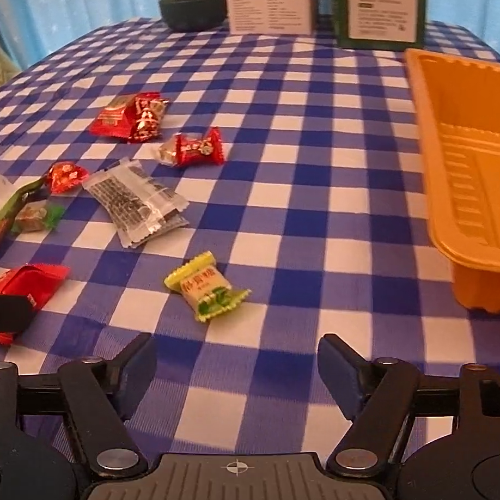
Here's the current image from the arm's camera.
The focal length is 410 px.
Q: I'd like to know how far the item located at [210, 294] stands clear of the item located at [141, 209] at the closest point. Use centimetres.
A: 3 centimetres
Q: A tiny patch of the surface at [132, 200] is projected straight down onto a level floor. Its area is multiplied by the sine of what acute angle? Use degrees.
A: 80 degrees
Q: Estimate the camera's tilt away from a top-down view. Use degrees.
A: 45 degrees
